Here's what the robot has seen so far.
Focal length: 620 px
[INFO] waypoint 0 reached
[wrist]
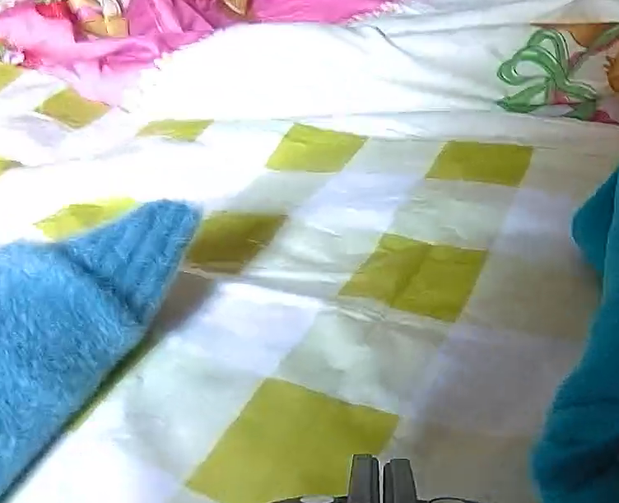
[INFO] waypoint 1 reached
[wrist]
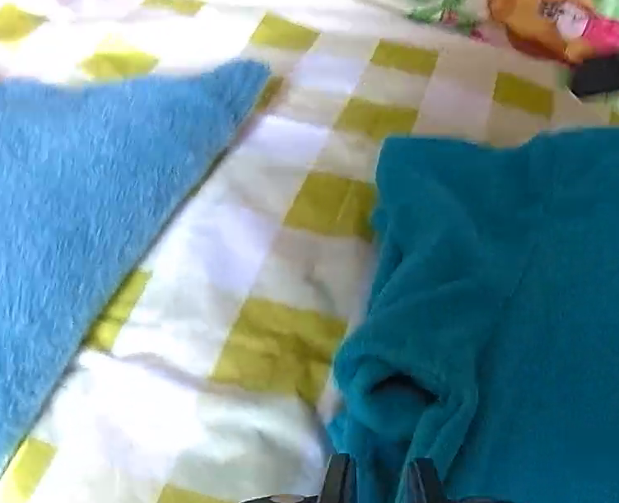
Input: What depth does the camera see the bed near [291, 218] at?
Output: Approximately 367mm
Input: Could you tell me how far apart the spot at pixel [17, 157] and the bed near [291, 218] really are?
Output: Approximately 162mm
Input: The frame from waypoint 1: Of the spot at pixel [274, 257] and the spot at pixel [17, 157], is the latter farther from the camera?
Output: No
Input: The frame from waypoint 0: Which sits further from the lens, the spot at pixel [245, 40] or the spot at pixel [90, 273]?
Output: The spot at pixel [245, 40]
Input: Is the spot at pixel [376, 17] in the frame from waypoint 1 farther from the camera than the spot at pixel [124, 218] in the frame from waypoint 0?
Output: Yes
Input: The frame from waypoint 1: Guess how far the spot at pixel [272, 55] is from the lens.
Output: Approximately 519mm
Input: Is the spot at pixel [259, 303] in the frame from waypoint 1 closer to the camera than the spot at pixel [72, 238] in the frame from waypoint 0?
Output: No
